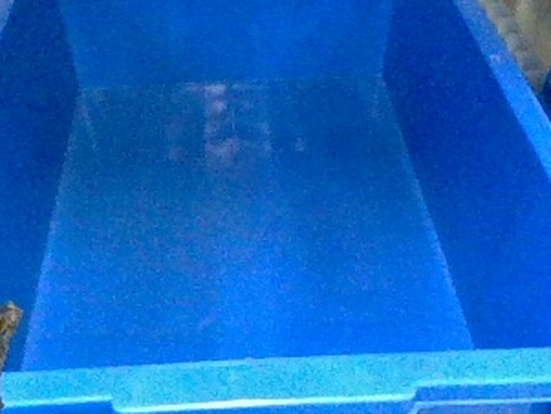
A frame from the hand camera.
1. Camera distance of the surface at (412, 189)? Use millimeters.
Around 641 mm.
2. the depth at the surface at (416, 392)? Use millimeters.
The depth is 300 mm.
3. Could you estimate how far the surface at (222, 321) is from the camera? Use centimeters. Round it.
The surface at (222, 321) sits about 54 cm away.
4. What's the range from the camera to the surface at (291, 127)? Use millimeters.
Estimated at 707 mm.
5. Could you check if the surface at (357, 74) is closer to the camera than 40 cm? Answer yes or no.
no
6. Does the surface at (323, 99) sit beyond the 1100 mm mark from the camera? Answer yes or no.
no
